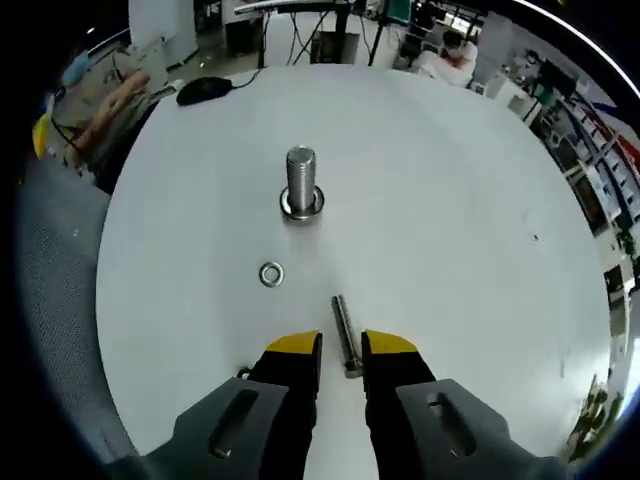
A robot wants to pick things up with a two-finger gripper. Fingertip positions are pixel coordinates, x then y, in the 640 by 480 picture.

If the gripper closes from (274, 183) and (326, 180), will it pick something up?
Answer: Yes

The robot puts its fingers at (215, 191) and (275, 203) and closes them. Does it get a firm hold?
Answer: No

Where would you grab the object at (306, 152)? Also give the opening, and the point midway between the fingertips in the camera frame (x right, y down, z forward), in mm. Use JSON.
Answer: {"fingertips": [[279, 188], [322, 187]], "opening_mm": 31, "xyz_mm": [-24, -35, 146]}

